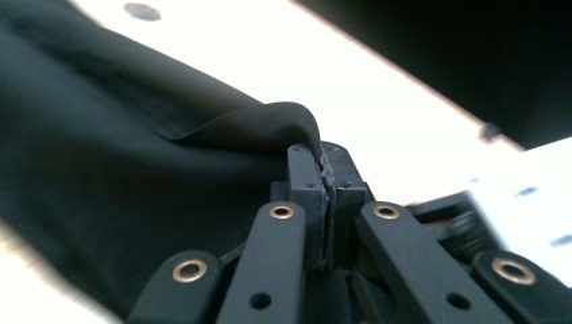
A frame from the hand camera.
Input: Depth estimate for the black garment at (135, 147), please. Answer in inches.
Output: Roughly 8 in.
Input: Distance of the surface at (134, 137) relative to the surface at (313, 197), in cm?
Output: I get 17 cm.
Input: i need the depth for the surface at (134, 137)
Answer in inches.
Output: It's 8 in away.
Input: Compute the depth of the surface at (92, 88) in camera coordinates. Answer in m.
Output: The camera is 0.23 m from the surface at (92, 88).
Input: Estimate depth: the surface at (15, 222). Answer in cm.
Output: About 18 cm.
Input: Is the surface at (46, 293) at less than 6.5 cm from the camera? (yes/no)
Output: No
